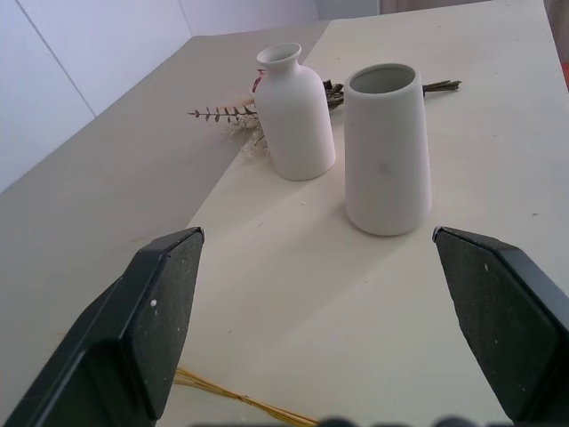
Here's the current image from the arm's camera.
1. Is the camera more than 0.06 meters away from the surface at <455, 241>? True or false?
true
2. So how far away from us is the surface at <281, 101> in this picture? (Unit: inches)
Close to 13.9 inches.
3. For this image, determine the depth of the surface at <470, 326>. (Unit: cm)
8.6 centimeters or so.
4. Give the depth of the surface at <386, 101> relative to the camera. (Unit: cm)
I'd estimate 24.1 centimeters.
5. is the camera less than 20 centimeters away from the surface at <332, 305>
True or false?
false
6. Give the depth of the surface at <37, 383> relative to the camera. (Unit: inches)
The depth is 2.1 inches.
